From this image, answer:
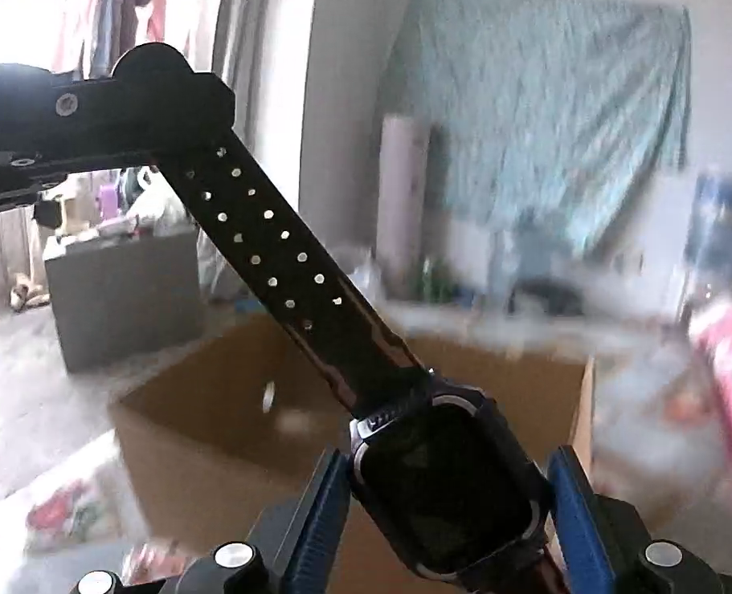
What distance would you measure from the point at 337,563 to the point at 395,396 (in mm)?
177

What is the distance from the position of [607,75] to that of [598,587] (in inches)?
80.23

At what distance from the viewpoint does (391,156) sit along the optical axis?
6.293 feet

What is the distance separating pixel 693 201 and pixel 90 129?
2039 mm

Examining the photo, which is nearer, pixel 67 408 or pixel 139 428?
pixel 139 428

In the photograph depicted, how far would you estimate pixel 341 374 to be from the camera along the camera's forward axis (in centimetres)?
11.3

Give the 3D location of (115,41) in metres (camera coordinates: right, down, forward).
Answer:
(-1.052, -1.029, 1.625)

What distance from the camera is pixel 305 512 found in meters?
0.085

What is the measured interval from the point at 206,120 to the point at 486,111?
2.002 meters

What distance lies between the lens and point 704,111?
149.4 centimetres

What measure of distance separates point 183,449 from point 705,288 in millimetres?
1842

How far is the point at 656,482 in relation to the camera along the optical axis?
33.9cm

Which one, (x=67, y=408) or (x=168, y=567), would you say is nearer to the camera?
(x=168, y=567)

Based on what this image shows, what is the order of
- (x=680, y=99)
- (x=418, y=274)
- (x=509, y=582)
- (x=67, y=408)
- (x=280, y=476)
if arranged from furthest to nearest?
(x=418, y=274) > (x=680, y=99) > (x=67, y=408) > (x=280, y=476) > (x=509, y=582)

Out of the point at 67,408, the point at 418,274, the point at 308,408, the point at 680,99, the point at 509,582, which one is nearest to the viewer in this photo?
the point at 509,582

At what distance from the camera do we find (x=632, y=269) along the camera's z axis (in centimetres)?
180.1

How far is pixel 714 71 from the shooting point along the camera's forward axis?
142.7cm

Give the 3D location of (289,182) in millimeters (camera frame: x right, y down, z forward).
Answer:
(-284, -413, 1757)

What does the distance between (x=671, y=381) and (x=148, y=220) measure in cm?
147.8

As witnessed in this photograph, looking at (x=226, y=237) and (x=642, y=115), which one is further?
(x=642, y=115)

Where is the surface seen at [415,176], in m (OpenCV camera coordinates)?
(0.190, -0.484, 1.951)

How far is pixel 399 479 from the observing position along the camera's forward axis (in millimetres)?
100

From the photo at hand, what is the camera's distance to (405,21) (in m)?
1.936
